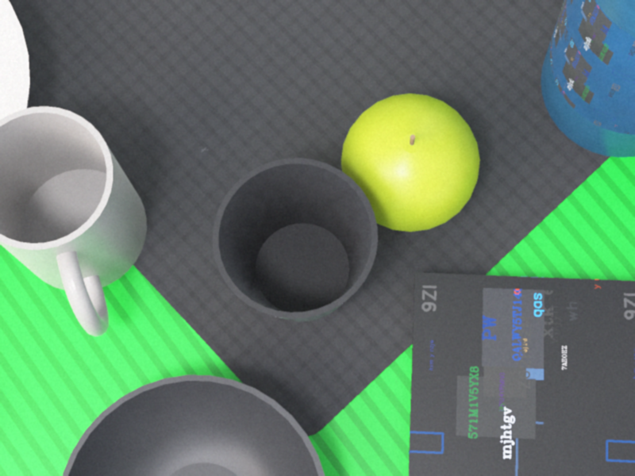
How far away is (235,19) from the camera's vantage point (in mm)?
759

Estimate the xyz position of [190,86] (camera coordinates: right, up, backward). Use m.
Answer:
(-0.073, 0.086, -0.750)

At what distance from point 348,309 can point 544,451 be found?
0.13 metres

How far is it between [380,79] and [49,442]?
0.27 m

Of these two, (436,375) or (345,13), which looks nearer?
(436,375)

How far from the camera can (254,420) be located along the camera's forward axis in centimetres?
68.1

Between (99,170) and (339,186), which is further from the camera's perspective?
(99,170)

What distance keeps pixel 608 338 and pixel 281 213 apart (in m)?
0.18

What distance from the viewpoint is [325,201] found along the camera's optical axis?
691 mm

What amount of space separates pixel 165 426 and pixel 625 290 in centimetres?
25.3

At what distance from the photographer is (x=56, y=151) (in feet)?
2.31

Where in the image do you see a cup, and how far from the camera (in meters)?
[295, 239], 0.722 meters

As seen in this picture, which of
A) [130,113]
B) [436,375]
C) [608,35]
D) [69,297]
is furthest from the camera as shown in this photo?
[130,113]

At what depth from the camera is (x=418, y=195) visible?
669 mm

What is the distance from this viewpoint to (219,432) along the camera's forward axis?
2.277 ft

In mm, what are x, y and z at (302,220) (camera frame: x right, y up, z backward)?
(-8, 9, -721)

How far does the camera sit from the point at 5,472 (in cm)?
70.4

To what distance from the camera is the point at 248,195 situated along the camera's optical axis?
67.0 cm
